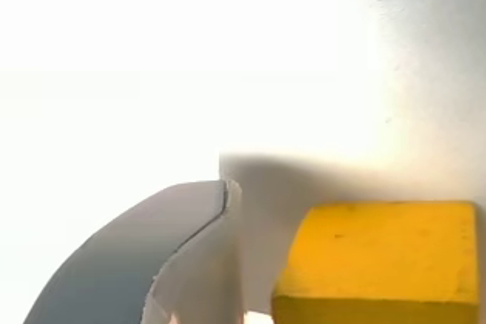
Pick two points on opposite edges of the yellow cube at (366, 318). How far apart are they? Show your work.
Physical span ≈ 3.8 cm
Edge pixels: (273, 318), (479, 318)
Span in the image = 479 - 273 = 206 px
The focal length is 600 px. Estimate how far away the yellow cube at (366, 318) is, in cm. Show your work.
Distance = focal length × physical span / span in the image = 600 × 3.8 / 206 = 11.1 cm
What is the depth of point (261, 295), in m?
0.172
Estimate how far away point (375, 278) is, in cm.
11.5
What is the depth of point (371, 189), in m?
0.144
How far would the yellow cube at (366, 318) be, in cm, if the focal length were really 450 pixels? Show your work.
Distance = focal length × physical span / span in the image = 450 × 3.8 / 206 = 8.3 cm
